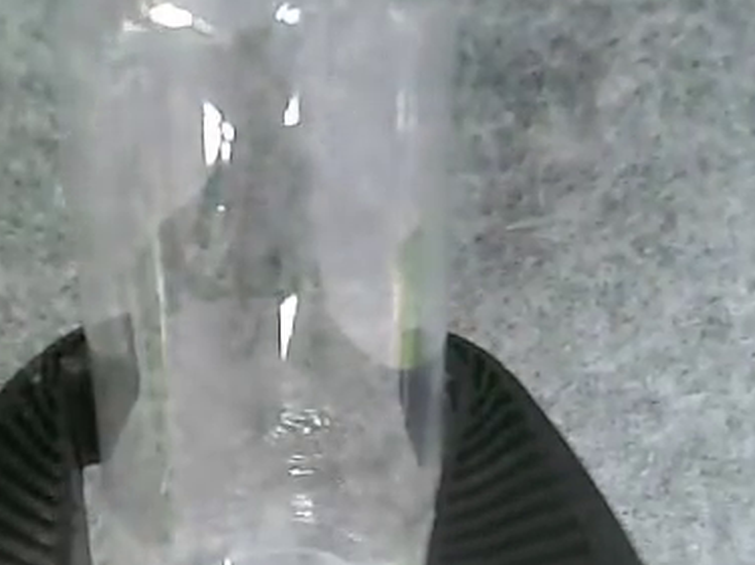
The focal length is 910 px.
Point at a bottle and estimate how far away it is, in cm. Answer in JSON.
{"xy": [255, 37], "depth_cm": 11.5}
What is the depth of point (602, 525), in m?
0.09
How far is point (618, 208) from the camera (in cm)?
14.0
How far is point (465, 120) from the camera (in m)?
0.13
